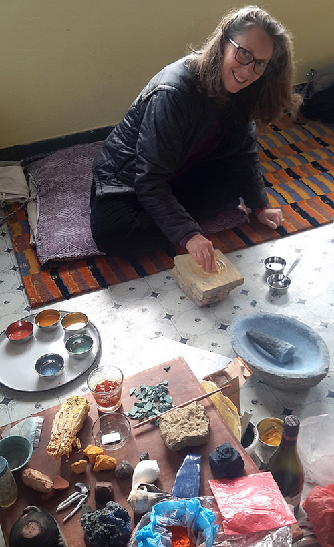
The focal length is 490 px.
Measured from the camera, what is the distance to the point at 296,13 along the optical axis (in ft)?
9.84

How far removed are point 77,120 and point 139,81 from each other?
43 centimetres

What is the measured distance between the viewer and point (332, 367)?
1.70m

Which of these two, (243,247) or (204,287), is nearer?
(204,287)

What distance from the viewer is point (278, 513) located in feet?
3.30

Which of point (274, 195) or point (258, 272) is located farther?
point (274, 195)

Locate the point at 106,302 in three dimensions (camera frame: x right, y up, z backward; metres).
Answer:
(-0.24, -0.12, -1.98)

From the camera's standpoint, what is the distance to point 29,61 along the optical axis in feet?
8.27

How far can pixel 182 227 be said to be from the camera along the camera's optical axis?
6.02 ft

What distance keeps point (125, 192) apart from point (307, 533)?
1391mm

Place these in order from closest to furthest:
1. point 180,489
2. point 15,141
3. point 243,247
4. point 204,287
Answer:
point 180,489 → point 204,287 → point 243,247 → point 15,141

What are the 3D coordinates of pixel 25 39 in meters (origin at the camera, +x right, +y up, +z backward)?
(-0.71, 1.16, -2.44)

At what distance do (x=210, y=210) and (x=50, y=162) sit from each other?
1009 mm

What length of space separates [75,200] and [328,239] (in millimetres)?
1223

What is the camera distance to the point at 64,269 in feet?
6.99

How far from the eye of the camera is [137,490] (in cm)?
104

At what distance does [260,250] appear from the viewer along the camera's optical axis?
219cm

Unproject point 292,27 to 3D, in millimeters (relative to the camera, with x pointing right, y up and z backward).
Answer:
(783, 1531, -3049)

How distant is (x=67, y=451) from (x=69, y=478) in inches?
2.4

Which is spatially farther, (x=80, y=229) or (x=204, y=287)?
(x=80, y=229)

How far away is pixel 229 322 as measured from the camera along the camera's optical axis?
1875 mm

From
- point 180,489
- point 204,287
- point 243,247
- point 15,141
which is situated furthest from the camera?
point 15,141

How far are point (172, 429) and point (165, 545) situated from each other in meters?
0.27
